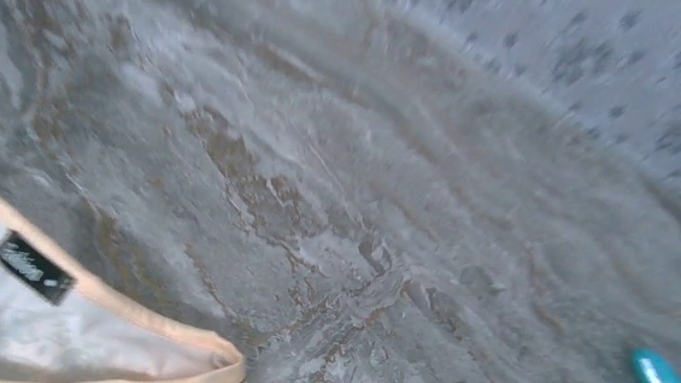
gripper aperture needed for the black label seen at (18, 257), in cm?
1.5 centimeters.
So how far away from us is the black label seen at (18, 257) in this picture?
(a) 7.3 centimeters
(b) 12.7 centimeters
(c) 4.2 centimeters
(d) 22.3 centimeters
(d) 22.3 centimeters
